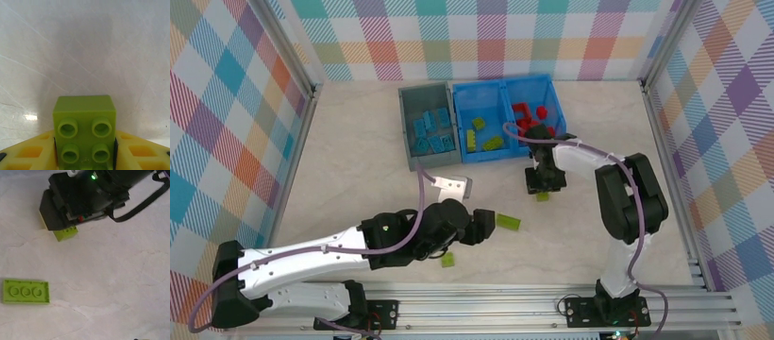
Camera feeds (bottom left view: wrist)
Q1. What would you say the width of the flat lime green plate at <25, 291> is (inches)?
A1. 1.2 in wide.

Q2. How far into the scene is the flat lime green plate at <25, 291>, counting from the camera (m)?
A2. The camera is 0.313 m from the flat lime green plate at <25, 291>.

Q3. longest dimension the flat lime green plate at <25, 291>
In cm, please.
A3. 6.5 cm end to end.

